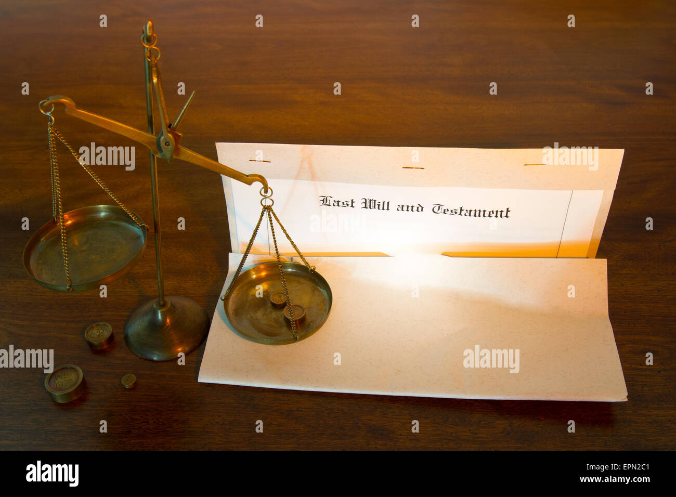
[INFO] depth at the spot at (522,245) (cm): 56.6
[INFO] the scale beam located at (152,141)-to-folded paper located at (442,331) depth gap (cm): 7.1
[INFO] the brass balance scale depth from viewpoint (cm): 50.1
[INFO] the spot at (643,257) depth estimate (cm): 57.1
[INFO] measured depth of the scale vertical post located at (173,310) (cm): 52.3
